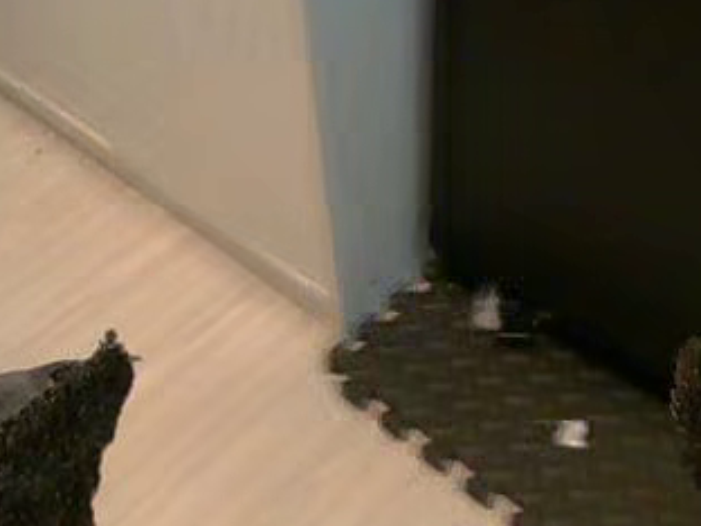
Operator: Measure how far the black puzzle mat at pixel 553,448 and the spot at pixel 484,504 are from each other. Use metres. Use a full sentence.
Robot: Between the black puzzle mat at pixel 553,448 and the spot at pixel 484,504, the distance is 0.088 m.
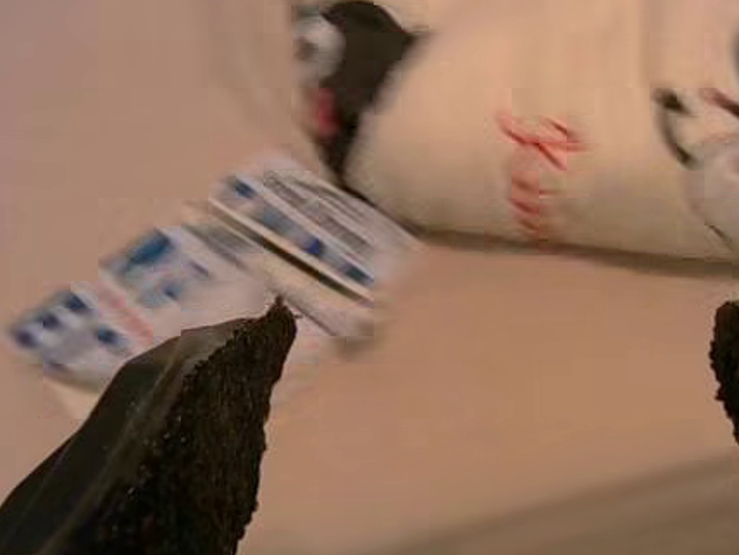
Operator: Measure how far the packet at pixel 216,273 and the blanket at pixel 705,74 are from each other. Use metres. Use a full sentence.
Robot: Between the packet at pixel 216,273 and the blanket at pixel 705,74, the distance is 0.310 m.
